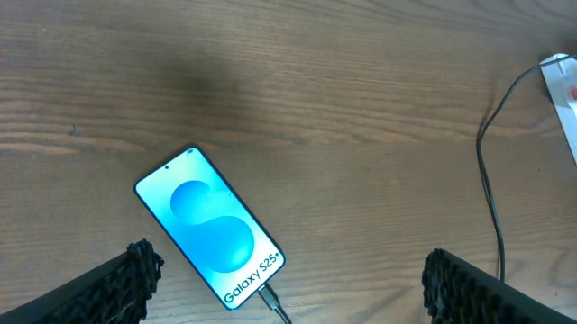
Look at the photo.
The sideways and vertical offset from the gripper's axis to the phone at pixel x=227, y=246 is 6.2 cm to the left and 13.0 cm down.
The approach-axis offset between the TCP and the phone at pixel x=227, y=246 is 15.2 cm.
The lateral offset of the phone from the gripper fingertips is 6.2 cm to the left.
